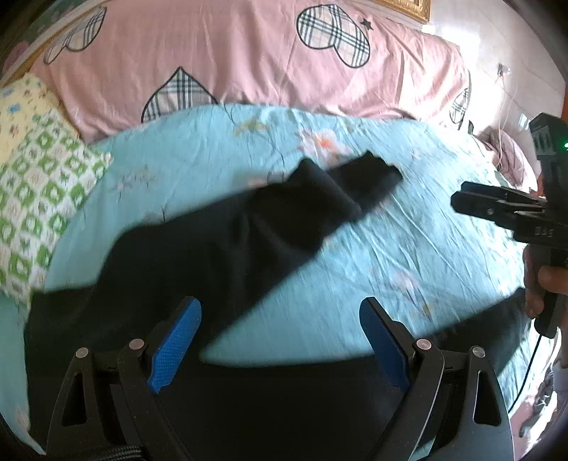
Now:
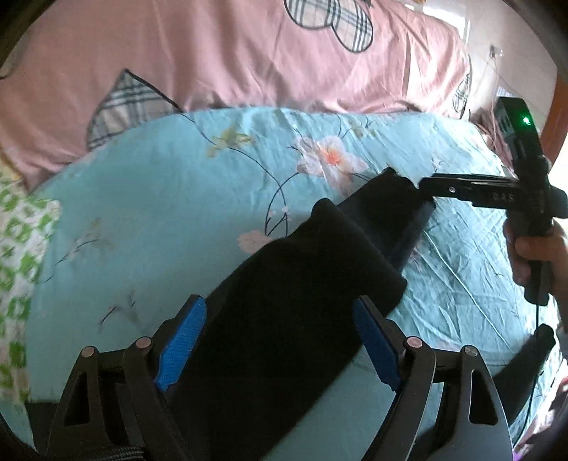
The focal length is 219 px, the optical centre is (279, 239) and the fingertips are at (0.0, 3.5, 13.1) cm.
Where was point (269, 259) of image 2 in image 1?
[264, 193]
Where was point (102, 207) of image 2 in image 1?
[147, 160]
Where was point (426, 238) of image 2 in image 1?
[392, 199]
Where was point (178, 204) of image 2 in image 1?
[208, 161]
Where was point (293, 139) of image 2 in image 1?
[297, 129]
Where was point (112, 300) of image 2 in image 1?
[147, 218]
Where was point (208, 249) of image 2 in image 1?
[226, 186]
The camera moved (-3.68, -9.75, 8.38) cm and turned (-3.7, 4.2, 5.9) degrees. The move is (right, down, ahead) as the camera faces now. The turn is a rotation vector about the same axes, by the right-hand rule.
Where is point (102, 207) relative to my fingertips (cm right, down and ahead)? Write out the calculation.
In image 1: (147, 160)
Lens distortion: too large to triangulate
Depth ≈ 22.0 cm
Right of the camera ≈ -23.7 cm
Down from the camera ≈ -4.2 cm
Offset = (right, down, depth) - fingertips = (-23.7, -4.2, 22.0) - (0.0, 3.5, 13.1) = (-23.7, -7.7, 8.9) cm
Between the fingers? no
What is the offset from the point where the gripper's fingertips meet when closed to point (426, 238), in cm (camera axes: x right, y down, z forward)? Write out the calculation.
In image 1: (392, 199)
Lens distortion: too large to triangulate
Depth ≈ 22.8 cm
Right of the camera ≈ 18.3 cm
Down from the camera ≈ -0.1 cm
Offset = (right, down, depth) - fingertips = (18.3, -0.1, 22.8) - (0.0, 3.5, 13.1) = (18.3, -3.6, 9.7) cm
Between the fingers? no
